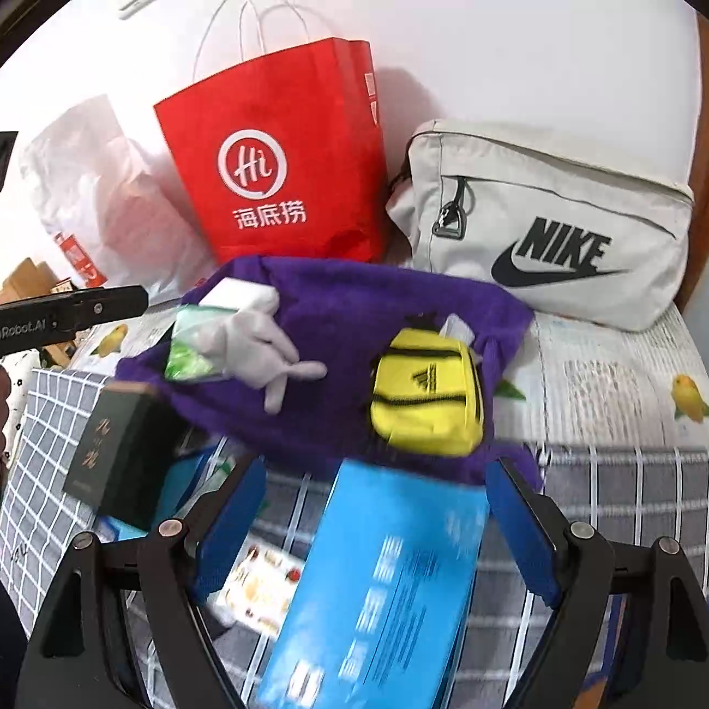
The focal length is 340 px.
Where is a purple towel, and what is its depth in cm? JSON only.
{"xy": [347, 326], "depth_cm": 33.1}
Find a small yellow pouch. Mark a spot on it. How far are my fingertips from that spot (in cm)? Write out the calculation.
Where the fingertips would meet: at (379, 463), depth ≈ 12.9 cm
Small yellow pouch: at (426, 397), depth ≈ 21.1 cm
Ahead = object depth − fingertip depth = 21.1 − 12.9 = 8.2 cm
Right of the fingertips ≈ 3.1 cm
Down from the fingertips ≈ -2.0 cm
Straight-line distance = √(ahead² + right² + down²) = √(8.2² + 3.1² + (-2.0)²) = 9.0 cm
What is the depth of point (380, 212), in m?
0.361
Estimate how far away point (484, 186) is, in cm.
26.7
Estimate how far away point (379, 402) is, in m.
0.208
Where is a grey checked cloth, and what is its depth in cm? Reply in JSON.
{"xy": [642, 491], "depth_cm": 18.2}
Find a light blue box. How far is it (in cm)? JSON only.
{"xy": [385, 572], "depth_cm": 14.3}
